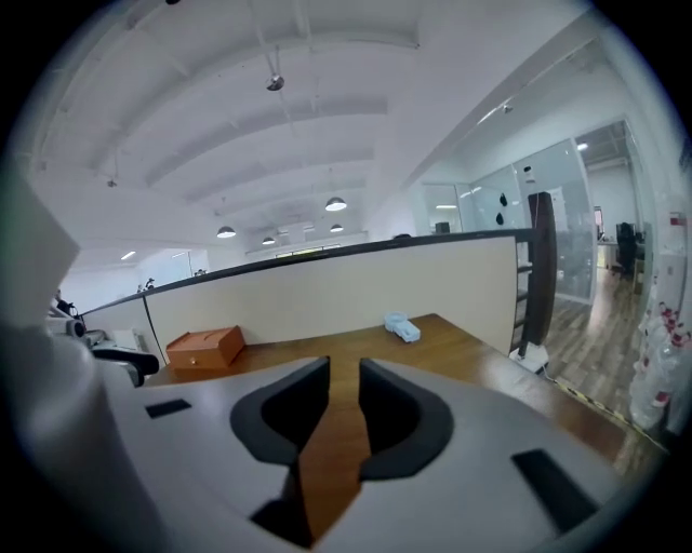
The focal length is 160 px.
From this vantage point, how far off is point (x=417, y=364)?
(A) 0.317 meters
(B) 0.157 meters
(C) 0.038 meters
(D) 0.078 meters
A

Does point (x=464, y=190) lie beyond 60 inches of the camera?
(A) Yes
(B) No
A

